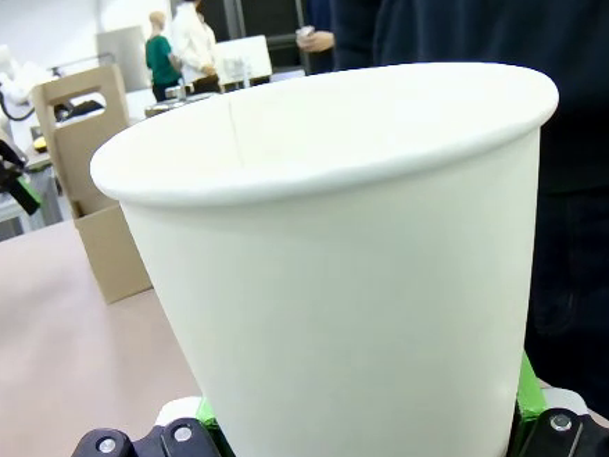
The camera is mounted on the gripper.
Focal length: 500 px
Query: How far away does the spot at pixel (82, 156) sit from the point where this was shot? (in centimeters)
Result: 50.6 cm.
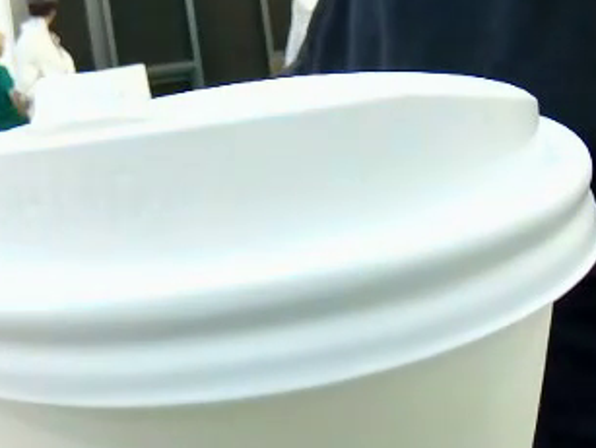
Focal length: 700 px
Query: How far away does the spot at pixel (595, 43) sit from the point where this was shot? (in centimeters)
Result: 28.4 cm.
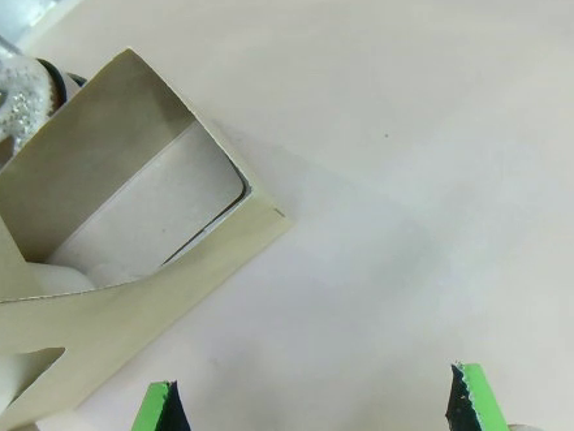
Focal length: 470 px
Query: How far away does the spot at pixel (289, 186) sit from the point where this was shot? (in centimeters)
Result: 24.9 cm.
